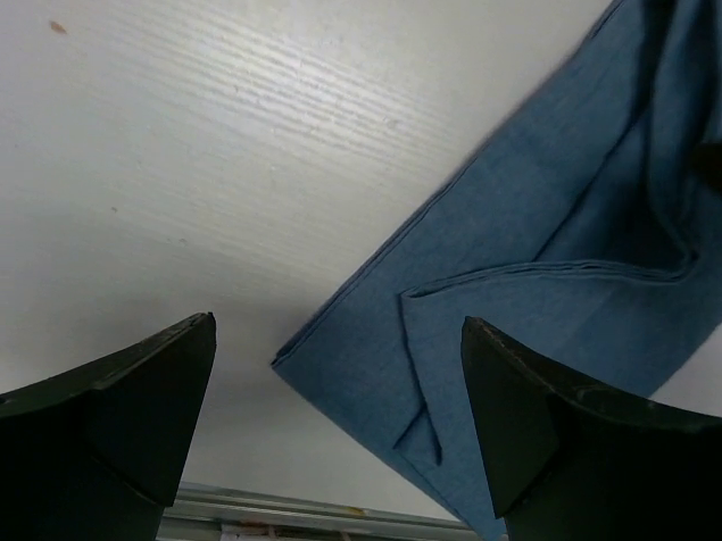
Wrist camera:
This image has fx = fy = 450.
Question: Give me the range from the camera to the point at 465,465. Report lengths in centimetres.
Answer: The camera is 29.0 cm from the point at 465,465.

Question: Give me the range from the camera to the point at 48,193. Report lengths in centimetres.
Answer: The camera is 20.1 cm from the point at 48,193.

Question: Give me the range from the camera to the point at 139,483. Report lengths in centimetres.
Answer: The camera is 9.8 cm from the point at 139,483.

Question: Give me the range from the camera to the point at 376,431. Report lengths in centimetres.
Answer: The camera is 27.2 cm from the point at 376,431.

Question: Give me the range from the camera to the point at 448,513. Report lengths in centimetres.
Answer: The camera is 30.4 cm from the point at 448,513.

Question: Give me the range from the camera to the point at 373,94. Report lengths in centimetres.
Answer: The camera is 22.9 cm from the point at 373,94.

